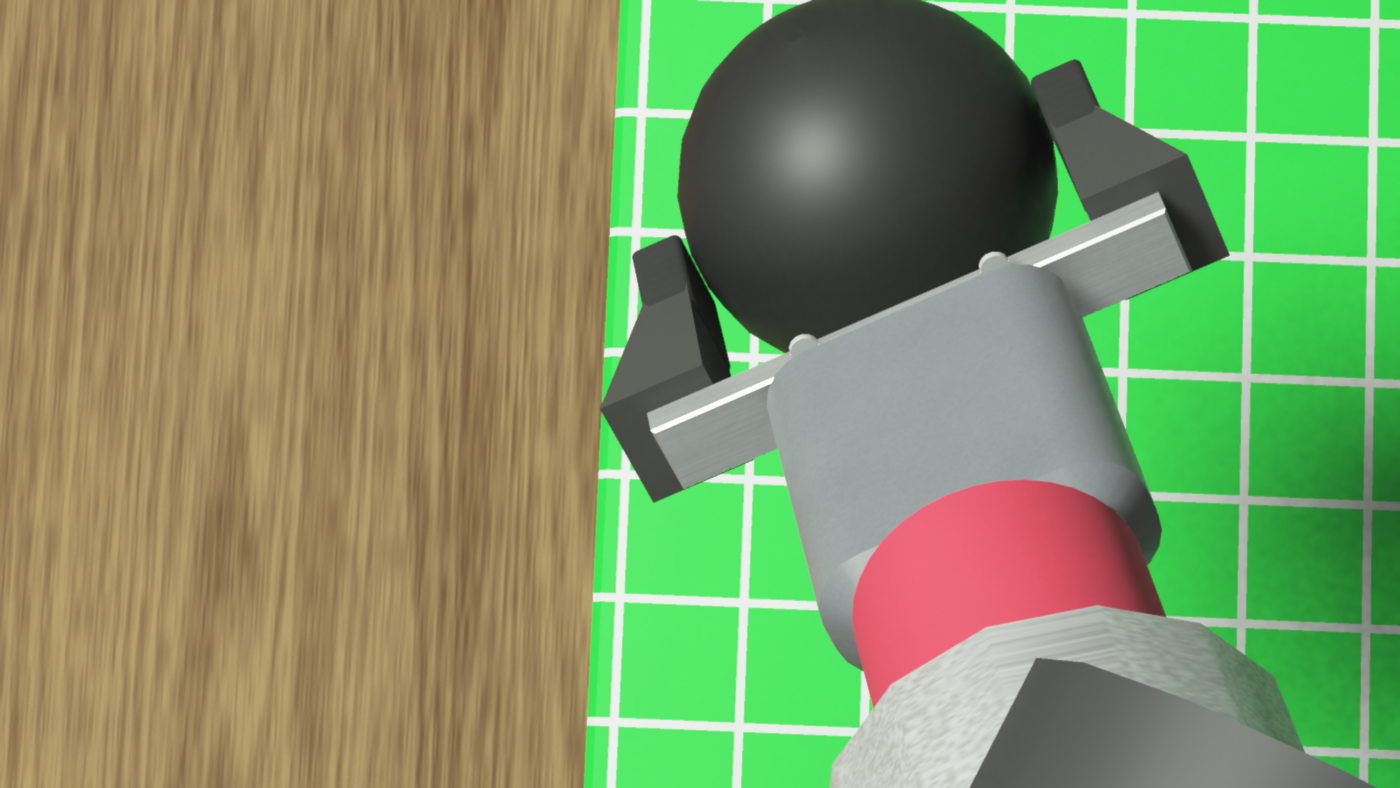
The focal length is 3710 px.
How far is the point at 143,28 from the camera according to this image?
1.638m

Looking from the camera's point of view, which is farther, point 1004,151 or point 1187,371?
point 1187,371

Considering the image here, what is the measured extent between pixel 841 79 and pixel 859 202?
0.022 metres

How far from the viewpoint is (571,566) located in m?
1.601

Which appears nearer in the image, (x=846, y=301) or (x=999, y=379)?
(x=999, y=379)

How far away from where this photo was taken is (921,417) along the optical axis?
580 millimetres

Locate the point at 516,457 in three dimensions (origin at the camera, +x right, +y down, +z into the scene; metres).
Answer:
(-0.080, 0.028, 1.608)

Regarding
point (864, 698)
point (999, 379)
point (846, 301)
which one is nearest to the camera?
point (999, 379)

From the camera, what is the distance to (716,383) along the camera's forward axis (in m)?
0.619

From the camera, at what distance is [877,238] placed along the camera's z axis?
24.64 inches

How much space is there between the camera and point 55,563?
1.602m

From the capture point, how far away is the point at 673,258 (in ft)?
2.126

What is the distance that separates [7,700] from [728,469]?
1.023 m

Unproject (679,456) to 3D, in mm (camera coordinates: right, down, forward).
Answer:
(-3, 10, 620)

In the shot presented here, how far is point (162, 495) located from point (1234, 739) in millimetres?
1206

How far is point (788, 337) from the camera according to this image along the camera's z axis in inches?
25.38

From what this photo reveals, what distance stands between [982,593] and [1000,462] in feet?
0.133

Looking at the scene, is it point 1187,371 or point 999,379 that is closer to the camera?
point 999,379

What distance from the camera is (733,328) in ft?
2.830

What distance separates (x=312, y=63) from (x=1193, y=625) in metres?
1.167

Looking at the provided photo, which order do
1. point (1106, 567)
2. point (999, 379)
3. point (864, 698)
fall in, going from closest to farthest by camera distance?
point (1106, 567) < point (999, 379) < point (864, 698)

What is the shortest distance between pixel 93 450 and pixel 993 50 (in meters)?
1.018

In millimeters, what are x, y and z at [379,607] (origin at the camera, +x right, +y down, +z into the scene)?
(-138, 92, 1598)
